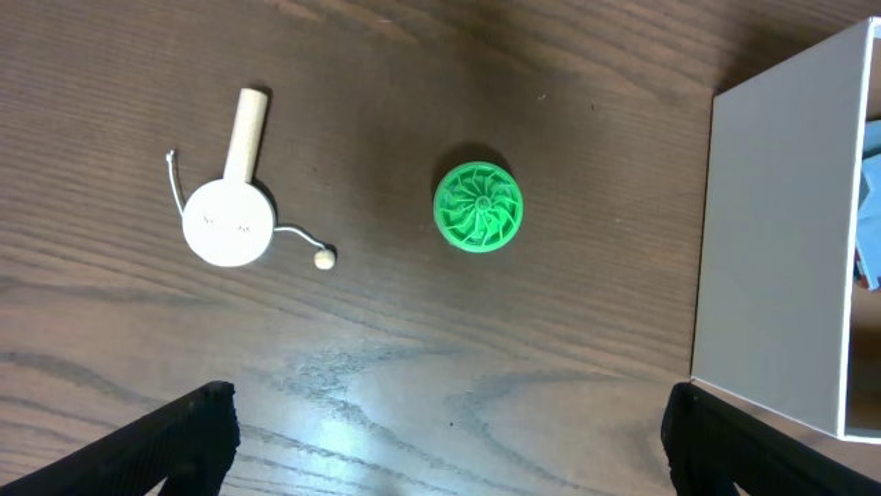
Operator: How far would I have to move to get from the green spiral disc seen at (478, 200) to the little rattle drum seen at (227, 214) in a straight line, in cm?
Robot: Close to 14.4 cm.
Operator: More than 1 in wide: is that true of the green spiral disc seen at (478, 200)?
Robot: yes
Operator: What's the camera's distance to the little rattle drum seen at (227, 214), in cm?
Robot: Depth: 25.6 cm.
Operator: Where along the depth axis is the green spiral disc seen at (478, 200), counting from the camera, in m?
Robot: The green spiral disc seen at (478, 200) sits about 0.251 m away.
